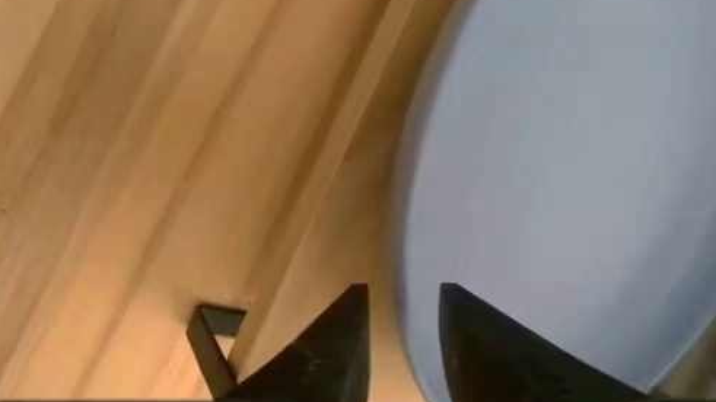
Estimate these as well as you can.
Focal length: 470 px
The range from the camera to the point at 47,286 is 14.0 cm.
Looking through the camera, the point at 713,123 is about 17.1 cm away.
From where the picture was taken, the point at 280,356 is about 7.1 cm away.
Measured from the camera, the point at 636,179 sits behind the point at 153,15 by 3.3 cm.
